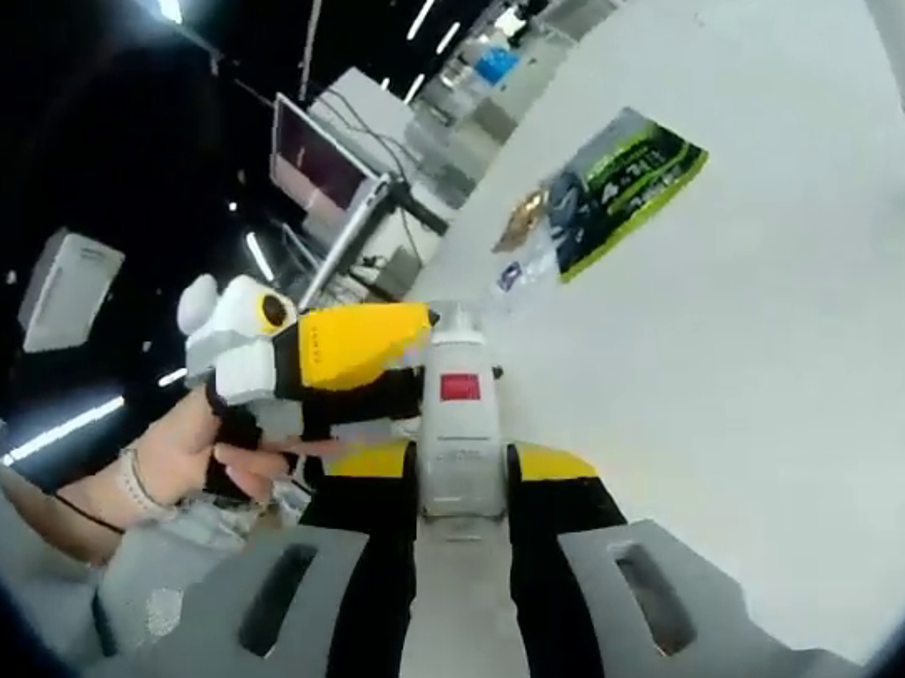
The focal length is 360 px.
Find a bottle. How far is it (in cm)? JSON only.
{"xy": [459, 431], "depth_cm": 10.5}
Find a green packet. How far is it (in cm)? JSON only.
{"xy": [623, 188], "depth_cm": 20.6}
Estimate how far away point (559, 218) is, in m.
0.261
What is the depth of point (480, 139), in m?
3.364
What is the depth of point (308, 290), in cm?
47.7
